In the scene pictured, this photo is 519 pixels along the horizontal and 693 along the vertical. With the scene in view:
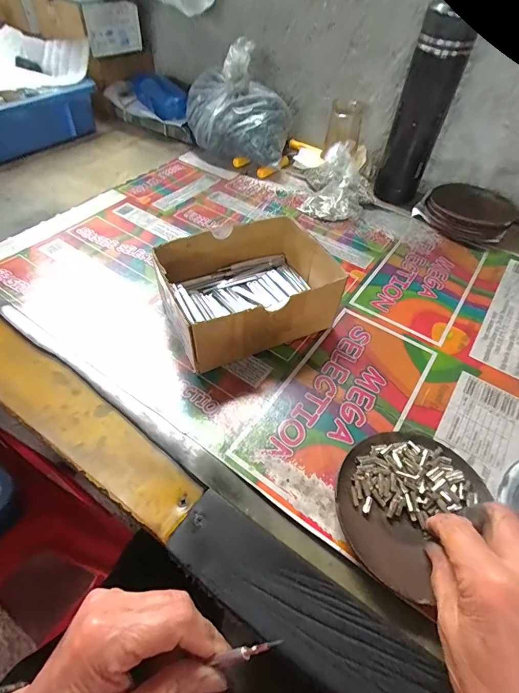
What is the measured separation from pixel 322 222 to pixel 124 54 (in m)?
0.501

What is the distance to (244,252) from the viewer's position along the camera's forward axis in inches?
16.39

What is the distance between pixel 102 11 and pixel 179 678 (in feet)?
2.772

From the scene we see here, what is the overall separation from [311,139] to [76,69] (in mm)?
428

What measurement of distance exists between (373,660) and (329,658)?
26mm

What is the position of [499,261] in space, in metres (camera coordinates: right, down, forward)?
(0.320, -0.113, 0.486)

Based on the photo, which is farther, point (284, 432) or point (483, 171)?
point (483, 171)

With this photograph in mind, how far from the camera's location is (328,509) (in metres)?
0.275

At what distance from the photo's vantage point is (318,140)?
630 millimetres

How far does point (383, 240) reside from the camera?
504 millimetres

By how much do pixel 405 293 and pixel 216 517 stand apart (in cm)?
33.0

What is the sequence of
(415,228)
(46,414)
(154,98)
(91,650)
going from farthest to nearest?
1. (154,98)
2. (415,228)
3. (46,414)
4. (91,650)

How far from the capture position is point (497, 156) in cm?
51.8

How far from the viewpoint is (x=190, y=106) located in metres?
0.590

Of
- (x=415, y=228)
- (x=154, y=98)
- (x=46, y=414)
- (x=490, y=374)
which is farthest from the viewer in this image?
(x=154, y=98)

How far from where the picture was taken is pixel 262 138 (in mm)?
565

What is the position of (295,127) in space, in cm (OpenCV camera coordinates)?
(6.5, -39.0, 65.2)

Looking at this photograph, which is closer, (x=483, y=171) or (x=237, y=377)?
(x=237, y=377)

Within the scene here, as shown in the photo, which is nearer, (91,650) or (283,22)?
(91,650)

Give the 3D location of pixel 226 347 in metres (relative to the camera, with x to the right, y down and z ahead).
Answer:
(-0.030, 0.001, 0.333)

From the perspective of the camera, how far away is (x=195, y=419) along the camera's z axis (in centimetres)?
31.4

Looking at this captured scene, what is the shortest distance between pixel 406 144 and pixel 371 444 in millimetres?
437

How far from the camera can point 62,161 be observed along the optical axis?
0.590 metres
